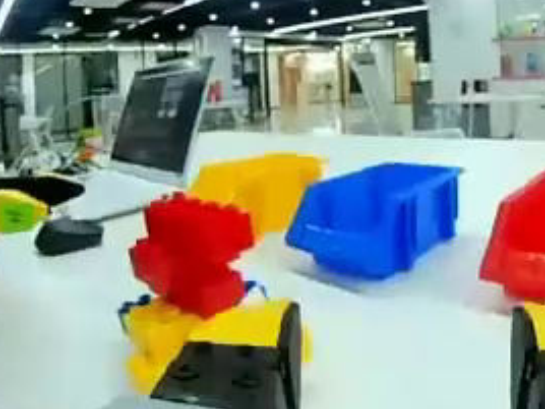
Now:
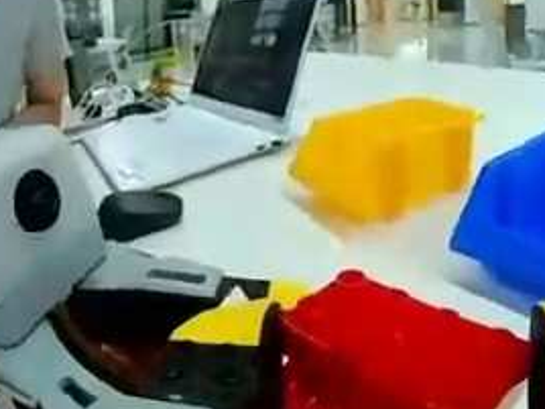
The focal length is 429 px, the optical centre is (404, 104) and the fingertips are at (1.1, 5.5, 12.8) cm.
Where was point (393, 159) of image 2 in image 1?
[253, 191]
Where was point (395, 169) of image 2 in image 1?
[256, 199]
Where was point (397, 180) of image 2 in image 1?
[258, 207]
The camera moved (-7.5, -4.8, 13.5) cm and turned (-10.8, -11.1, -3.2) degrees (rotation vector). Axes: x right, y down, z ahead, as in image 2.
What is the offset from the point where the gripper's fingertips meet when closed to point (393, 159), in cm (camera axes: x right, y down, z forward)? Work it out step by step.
Same point in image 1: (253, 191)
Lens distortion: too large to triangulate
Estimated depth ≈ 38.5 cm
Right of the camera = (x - centre x) · depth / focal length = (393 - 404) · 38.5 / 429 = -1.0 cm
Down from the camera = (y - centre y) · depth / focal length = (159 - 104) · 38.5 / 429 = 4.9 cm
Offset = (right, down, depth) - fingertips = (-1.0, 4.9, 38.5) - (1.1, 5.5, 12.8) = (-2.1, -0.6, 25.7) cm
Between the fingers? no
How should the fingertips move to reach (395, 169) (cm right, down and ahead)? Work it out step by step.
Same point in image 1: (256, 199)
Lens distortion: too large to triangulate
Estimated depth ≈ 38.9 cm
Right of the camera = (x - centre x) · depth / focal length = (395 - 404) · 38.9 / 429 = -0.8 cm
Down from the camera = (y - centre y) · depth / focal length = (169 - 104) · 38.9 / 429 = 5.9 cm
Offset = (right, down, depth) - fingertips = (-0.8, 5.9, 38.9) - (1.1, 5.5, 12.8) = (-1.9, 0.4, 26.1) cm
Between the fingers? no
